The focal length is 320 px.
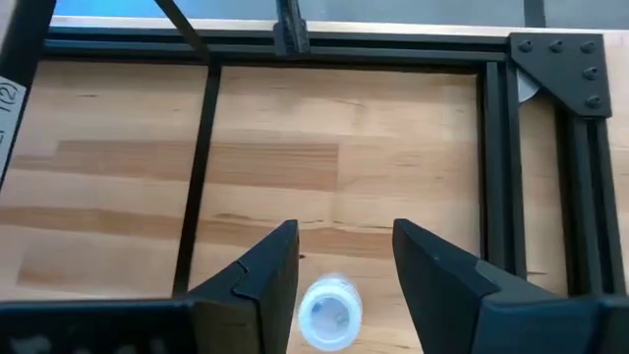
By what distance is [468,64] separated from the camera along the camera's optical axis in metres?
0.232

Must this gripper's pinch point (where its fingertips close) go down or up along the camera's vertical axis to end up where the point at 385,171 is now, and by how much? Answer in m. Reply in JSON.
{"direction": "up", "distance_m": 0.023}

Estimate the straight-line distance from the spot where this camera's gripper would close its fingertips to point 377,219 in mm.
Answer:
125

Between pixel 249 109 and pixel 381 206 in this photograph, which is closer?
pixel 381 206

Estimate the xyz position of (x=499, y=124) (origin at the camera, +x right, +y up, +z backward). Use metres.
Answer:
(0.122, 0.036, -0.216)

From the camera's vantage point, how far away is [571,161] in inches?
8.39

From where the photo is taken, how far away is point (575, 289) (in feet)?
0.663

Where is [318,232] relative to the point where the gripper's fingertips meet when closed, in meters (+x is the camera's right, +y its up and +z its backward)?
(-0.012, -0.021, -0.122)

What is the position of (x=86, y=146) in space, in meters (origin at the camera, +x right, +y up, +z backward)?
(-0.192, 0.026, -0.259)

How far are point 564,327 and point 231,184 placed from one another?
8.91 inches

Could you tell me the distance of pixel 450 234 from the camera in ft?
0.728

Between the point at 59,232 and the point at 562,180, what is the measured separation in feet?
1.225

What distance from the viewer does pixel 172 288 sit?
229 millimetres

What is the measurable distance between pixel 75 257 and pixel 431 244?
0.882ft

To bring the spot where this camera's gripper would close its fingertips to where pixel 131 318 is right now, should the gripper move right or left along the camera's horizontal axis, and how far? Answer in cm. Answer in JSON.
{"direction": "left", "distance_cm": 3.2}

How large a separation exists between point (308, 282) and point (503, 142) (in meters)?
0.166

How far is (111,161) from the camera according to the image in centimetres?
25.4

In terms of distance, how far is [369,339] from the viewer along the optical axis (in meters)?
0.213

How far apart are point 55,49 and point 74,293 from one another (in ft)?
0.670

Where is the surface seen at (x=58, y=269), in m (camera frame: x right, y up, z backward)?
(-0.198, -0.070, -0.237)

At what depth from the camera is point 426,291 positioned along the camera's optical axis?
0.081 meters

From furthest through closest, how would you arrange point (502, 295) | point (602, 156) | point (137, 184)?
point (137, 184), point (602, 156), point (502, 295)

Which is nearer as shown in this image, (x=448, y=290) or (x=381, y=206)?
(x=448, y=290)

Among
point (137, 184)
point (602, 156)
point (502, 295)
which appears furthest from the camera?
point (137, 184)

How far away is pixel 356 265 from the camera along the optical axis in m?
0.224

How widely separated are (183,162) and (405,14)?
0.217 metres
